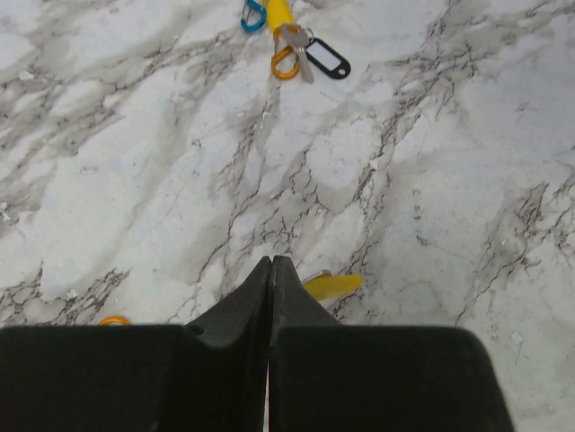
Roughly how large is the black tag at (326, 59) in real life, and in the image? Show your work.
Physical size ≈ 4.2 cm
Opposite edges: (309, 45), (347, 76)
Size in the image = sqrt((347 - 309)^2 + (76 - 45)^2) = 49 px
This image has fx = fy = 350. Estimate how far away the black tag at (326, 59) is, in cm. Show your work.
Distance = focal length * physical size / size in the image = 350 * 4.2 / 49 = 30.0 cm
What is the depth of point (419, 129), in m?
0.273
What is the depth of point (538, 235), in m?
0.249
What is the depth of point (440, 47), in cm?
30.0
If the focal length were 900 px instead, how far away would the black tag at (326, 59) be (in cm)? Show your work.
Distance = focal length * physical size / size in the image = 900 * 4.2 / 49 = 77.1 cm
